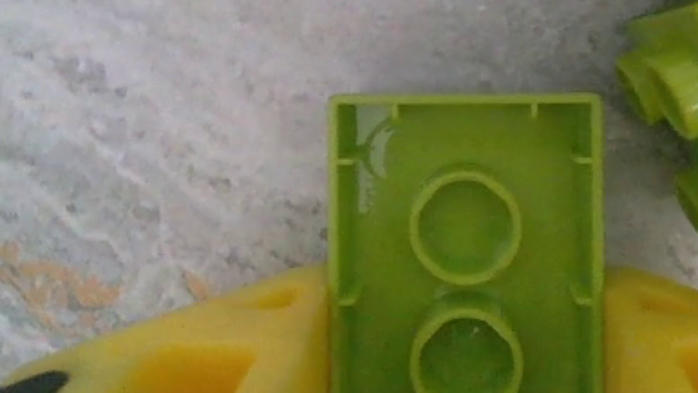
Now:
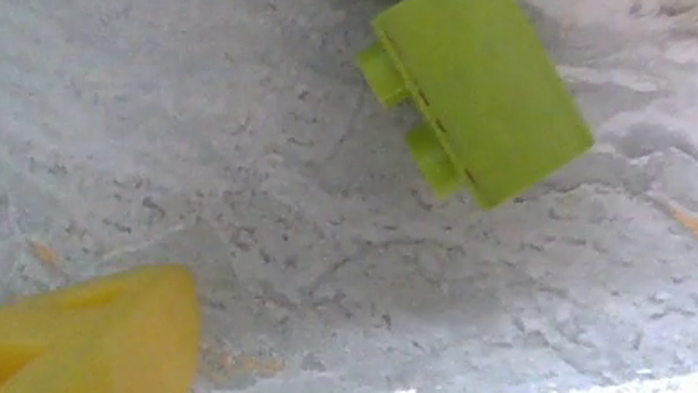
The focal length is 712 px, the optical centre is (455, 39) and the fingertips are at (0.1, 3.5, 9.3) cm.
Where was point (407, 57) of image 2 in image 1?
out of view
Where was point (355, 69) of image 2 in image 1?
[604, 80]
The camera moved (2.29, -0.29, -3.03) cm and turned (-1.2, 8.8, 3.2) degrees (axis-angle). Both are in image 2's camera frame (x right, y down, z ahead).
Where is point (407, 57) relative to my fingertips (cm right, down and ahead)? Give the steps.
Same point in image 1: out of view, so can't triangulate
Depth ≈ 9.9 cm
Right of the camera = (x − centre x) × depth ÷ focal length = (407 − 455) × 9.9 ÷ 712 = -0.7 cm
Down from the camera = (y − centre y) × depth ÷ focal length = (57 − 39) × 9.9 ÷ 712 = 0.3 cm
Offset = (right, down, depth) − fingertips = (-0.7, 0.3, 9.9) − (0.1, 3.5, 9.3) = (-0.8, -3.2, 0.6) cm
Between the fingers? no
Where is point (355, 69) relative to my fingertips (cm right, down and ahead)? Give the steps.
Same point in image 1: (604, 80)
Lens distortion: small
With the camera's turn undone = (604, 80) rotated by (1.2, -8.8, -3.2) degrees = (494, 59)
Parallax in x = 494 − 355 = 139 px
Pixels from centre = 494 − 455 = 39 px
Depth = (focal length × move right − pixels from centre × move ahead) ÷ parallax = (712 × 2.29 − 39 × (-3.03)) ÷ 139 = (1630.48 − (-118.17)) ÷ 139 = 1748.65 ÷ 139 = 12.6 cm
Right of the camera = (x − centre x) × depth ÷ focal length = (355 − 455) × 12.6 ÷ 712 = -1.8 cm
Down from the camera = (y − centre y) × depth ÷ focal length = (69 − 39) × 12.6 ÷ 712 = 0.5 cm
Offset = (right, down, depth) − fingertips = (-1.8, 0.5, 12.6) − (0.1, 3.5, 9.3) = (-1.9, -3.0, 3.3) cm
Between the fingers? no
